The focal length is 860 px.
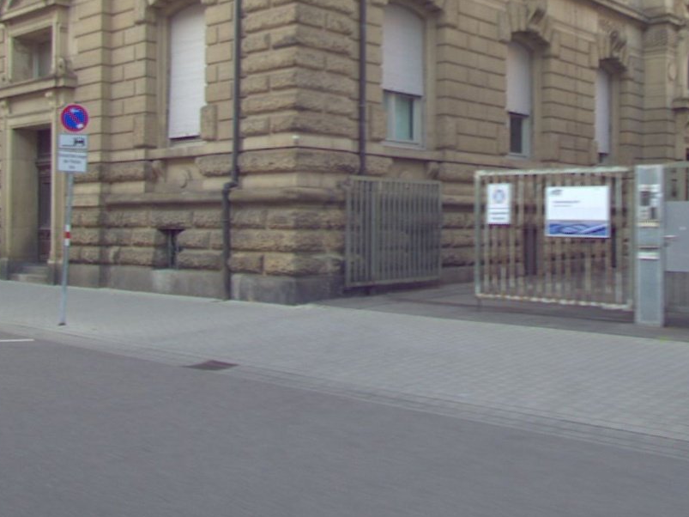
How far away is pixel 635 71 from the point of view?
24.3m

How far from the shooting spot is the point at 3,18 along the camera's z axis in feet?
68.8

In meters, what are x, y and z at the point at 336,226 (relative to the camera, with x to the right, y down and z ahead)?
(-0.13, -0.56, 15.17)

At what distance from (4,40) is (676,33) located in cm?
1877

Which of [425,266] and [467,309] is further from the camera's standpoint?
[425,266]

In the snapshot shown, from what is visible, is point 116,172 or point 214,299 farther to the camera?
point 116,172

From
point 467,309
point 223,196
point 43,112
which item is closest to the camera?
point 467,309

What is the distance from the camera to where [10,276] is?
21.3m

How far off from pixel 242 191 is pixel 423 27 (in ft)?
18.3

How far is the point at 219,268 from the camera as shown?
16.1 m

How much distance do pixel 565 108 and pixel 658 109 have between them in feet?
16.0

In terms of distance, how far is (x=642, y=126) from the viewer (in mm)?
24794

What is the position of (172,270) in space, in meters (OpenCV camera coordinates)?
(-3.48, 0.24, 17.66)

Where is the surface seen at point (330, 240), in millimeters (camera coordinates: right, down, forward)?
(-232, -306, 15101)

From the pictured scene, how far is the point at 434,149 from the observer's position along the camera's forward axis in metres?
18.0

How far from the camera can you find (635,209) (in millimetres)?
11392

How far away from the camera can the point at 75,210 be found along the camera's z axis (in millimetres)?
19399

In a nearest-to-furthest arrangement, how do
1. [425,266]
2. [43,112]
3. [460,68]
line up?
[425,266] < [460,68] < [43,112]

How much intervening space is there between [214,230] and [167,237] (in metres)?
1.87

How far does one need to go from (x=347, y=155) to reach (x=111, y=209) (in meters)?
6.20

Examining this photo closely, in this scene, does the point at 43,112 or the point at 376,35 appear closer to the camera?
the point at 376,35

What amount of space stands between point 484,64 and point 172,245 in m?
7.81

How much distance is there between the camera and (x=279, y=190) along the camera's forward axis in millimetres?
14760
